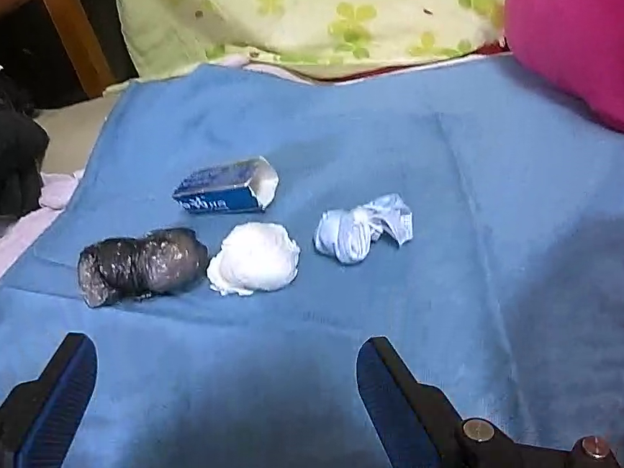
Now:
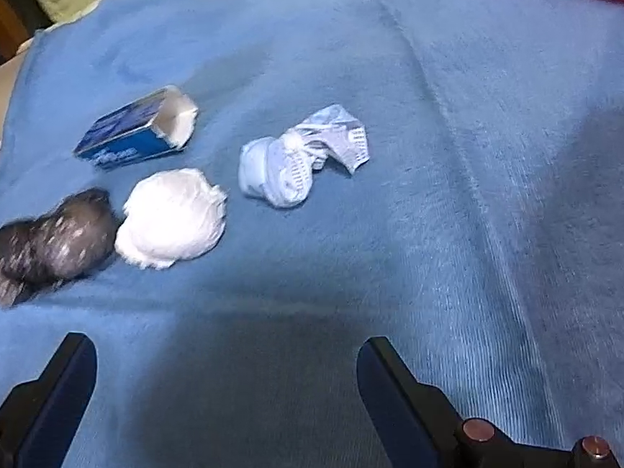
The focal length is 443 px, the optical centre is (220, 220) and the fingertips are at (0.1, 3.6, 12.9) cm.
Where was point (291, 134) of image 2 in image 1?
[359, 210]
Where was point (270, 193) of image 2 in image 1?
[338, 251]
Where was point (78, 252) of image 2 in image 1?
[174, 272]
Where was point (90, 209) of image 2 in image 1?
[188, 241]
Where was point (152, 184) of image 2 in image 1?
[248, 230]
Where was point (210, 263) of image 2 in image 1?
[283, 296]
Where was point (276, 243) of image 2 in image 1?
[337, 288]
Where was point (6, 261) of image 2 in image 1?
[106, 267]
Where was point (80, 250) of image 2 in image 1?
[176, 271]
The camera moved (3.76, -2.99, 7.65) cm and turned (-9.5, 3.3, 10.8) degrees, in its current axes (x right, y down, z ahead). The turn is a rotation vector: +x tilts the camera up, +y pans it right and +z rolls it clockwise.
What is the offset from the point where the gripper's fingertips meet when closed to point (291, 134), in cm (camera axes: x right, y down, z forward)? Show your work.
Match in image 1: (359, 210)
Lens distortion: too large to triangulate
Estimated depth ~ 24.3 cm
Right of the camera = (x - centre x) * depth / focal length = (291 - 220) * 24.3 / 443 = 3.9 cm
Down from the camera = (y - centre y) * depth / focal length = (134 - 220) * 24.3 / 443 = -4.7 cm
From the fingertips = (right, down, depth) - fingertips = (3.9, -4.7, 24.3) - (0.1, 3.6, 12.9) = (3.8, -8.3, 11.4) cm
Is that point where the fingertips would close? no
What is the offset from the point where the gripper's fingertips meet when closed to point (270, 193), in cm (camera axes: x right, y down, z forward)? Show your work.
Match in image 1: (338, 251)
Lens distortion: too large to triangulate
Estimated depth ~ 24.0 cm
Right of the camera = (x - centre x) * depth / focal length = (270 - 220) * 24.0 / 443 = 2.7 cm
Down from the camera = (y - centre y) * depth / focal length = (193 - 220) * 24.0 / 443 = -1.5 cm
From the fingertips = (right, down, depth) - fingertips = (2.7, -1.5, 24.0) - (0.1, 3.6, 12.9) = (2.6, -5.1, 11.1) cm
Is that point where the fingertips would close? no
